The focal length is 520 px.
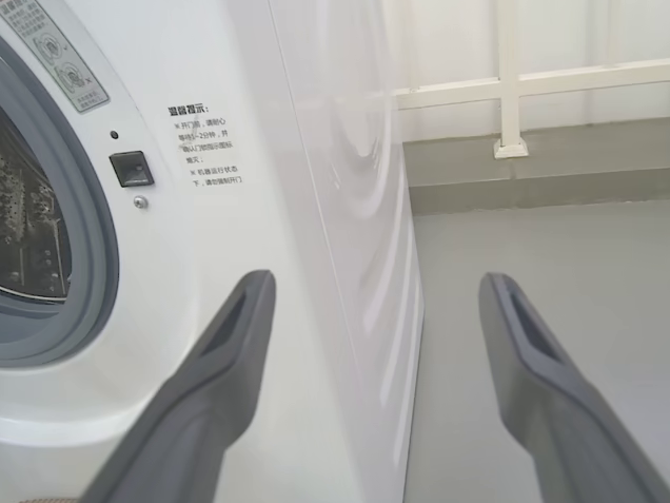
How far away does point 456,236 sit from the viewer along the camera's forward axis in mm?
964

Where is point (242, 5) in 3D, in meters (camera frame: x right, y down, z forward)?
(-0.045, -0.119, 0.240)

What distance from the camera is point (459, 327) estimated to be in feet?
2.543

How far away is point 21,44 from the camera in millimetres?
276

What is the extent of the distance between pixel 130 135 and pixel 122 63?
0.052 meters

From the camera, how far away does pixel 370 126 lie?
0.473 m

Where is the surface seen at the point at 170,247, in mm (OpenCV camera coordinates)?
(-106, -3, 336)

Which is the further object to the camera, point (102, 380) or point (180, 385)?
point (102, 380)

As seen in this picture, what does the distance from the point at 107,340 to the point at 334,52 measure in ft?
0.913

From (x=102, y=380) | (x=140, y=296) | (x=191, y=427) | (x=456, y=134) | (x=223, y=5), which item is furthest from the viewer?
(x=456, y=134)

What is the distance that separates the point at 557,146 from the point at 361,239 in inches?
30.56

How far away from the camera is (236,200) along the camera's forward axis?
0.284m

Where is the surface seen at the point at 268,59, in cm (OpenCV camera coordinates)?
(-3.5, -10.1, 26.3)

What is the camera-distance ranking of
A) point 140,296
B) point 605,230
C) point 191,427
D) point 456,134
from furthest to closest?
point 456,134 → point 605,230 → point 140,296 → point 191,427

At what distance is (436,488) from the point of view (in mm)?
585

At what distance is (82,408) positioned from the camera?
460 millimetres

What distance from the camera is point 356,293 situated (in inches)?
16.48

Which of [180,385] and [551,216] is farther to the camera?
[551,216]

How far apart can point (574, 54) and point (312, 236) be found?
34.52 inches

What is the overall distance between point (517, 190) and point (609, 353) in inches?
15.09

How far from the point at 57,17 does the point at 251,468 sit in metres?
0.344

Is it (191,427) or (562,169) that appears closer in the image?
(191,427)

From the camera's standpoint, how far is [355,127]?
421 millimetres
